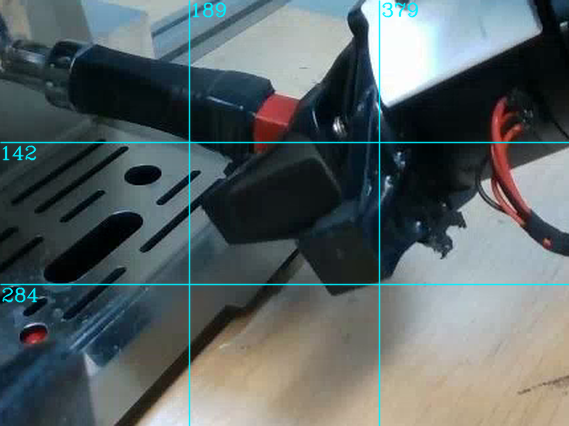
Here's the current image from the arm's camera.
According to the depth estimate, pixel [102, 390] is 326 millimeters from the camera.
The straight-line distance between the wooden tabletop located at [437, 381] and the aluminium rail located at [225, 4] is 414 millimeters.
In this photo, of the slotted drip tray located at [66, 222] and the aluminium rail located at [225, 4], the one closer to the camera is the slotted drip tray.
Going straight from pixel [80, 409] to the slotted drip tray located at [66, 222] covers 284 millimeters.
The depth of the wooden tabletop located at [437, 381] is 376 millimeters.
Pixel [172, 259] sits 368 millimeters from the camera.
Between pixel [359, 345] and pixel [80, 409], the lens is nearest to pixel [80, 409].
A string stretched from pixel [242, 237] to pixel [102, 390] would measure 100 millimeters.
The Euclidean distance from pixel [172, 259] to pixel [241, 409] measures 75 millimeters.
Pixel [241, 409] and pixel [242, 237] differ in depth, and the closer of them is pixel [242, 237].
